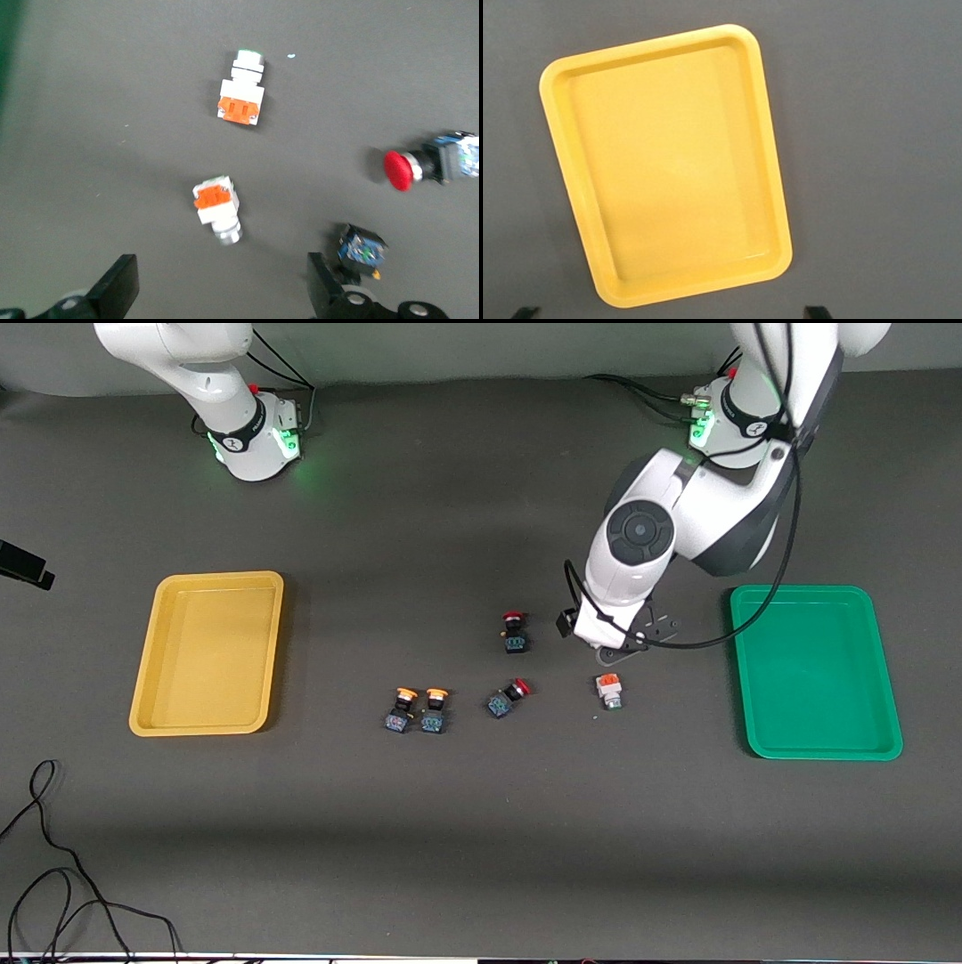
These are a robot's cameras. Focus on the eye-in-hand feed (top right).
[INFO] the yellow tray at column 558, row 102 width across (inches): 10.5
